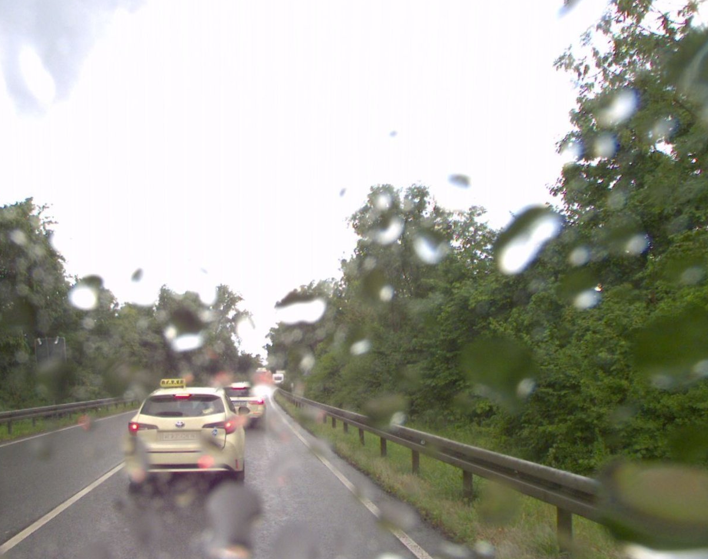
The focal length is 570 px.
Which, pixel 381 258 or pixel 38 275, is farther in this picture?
pixel 38 275

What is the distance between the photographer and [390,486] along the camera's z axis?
24.9 ft

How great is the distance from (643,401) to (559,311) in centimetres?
417

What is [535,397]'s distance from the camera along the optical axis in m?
12.4

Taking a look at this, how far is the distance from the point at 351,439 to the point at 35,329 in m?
22.5

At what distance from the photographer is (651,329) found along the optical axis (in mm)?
9690

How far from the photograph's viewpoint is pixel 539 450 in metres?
11.5

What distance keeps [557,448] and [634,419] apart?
1.90 m

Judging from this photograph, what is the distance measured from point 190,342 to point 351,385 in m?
41.5

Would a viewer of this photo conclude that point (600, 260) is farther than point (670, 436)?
Yes

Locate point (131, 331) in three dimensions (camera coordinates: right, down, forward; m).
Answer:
(-21.41, 4.60, 51.74)

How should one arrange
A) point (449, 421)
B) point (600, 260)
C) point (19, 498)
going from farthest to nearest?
point (449, 421) > point (600, 260) > point (19, 498)

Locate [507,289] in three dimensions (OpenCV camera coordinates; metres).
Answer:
(3.55, 0.34, 15.42)

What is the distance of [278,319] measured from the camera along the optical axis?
201 feet

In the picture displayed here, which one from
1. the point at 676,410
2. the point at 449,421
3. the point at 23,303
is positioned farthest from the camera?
the point at 23,303

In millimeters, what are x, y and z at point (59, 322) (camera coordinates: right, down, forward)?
(-15033, 1966, 26831)

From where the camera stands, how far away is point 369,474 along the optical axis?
27.8 ft

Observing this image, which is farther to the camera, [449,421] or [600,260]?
[449,421]

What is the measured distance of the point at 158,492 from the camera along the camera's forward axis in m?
7.05

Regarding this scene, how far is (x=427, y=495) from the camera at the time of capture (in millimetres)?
6790

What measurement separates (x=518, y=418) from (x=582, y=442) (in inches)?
55.3

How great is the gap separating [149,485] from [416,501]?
3.75m

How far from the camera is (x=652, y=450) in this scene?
29.2 ft
